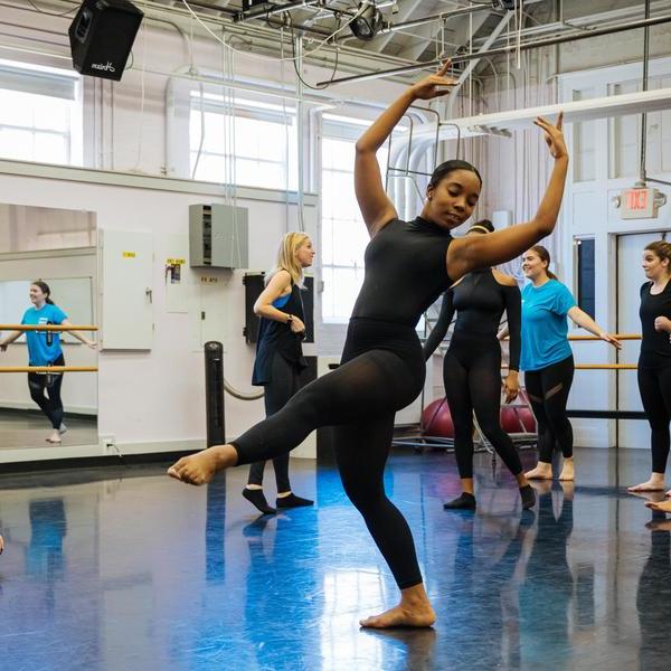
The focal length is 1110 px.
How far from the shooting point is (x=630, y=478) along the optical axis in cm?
785

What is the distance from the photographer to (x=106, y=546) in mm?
5055

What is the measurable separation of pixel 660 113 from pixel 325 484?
17.4 ft

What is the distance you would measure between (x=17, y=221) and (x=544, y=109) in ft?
13.9

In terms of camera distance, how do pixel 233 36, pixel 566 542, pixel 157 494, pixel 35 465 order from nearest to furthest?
pixel 566 542 < pixel 157 494 < pixel 35 465 < pixel 233 36

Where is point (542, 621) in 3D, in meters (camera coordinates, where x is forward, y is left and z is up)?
(3.58, -0.67, -0.92)

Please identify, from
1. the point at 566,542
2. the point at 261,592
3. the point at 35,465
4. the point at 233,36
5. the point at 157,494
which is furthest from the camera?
the point at 233,36

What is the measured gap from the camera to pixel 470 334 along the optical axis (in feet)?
19.0

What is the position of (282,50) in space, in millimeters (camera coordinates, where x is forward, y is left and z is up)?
(10273, 493, 2640)

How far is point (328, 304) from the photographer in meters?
11.3

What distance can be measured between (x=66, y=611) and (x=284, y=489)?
2.54 metres

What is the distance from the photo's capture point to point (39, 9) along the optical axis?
8984 mm

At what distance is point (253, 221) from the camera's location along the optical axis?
10023mm

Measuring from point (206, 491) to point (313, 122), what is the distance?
16.4ft

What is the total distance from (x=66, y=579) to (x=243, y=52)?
275 inches

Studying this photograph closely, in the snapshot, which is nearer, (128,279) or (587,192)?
(128,279)

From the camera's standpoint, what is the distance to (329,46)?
10930mm

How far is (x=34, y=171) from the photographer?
28.0ft

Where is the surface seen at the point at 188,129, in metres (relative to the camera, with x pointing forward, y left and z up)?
(9.94, 1.32, 1.85)

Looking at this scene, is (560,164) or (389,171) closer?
(560,164)

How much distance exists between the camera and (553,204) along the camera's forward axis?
3.09m

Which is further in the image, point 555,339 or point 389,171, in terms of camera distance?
point 389,171

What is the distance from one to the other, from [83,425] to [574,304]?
4.01 m
